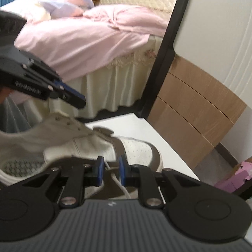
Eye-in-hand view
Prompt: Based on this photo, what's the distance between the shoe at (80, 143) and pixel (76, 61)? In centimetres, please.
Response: 38.4

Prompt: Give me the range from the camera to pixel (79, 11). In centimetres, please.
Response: 77.7

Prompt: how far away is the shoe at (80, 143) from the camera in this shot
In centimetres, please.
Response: 19.8

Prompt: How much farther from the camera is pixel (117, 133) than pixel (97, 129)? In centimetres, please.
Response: 10.0

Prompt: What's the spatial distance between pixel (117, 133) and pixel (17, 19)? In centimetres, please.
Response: 29.4

